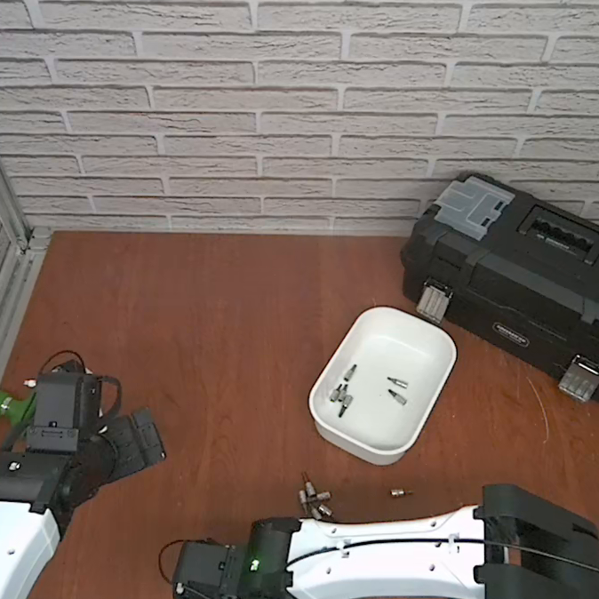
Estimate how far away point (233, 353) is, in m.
1.058
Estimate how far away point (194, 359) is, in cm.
105.0
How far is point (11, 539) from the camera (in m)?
0.505
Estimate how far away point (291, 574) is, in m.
0.552
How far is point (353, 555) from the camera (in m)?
0.535
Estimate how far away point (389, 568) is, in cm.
51.3
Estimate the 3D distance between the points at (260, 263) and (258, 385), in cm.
26.1
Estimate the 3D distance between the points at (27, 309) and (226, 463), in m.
0.459
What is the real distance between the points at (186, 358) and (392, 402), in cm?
33.9
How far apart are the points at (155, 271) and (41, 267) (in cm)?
20.8
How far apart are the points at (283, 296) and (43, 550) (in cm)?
65.7
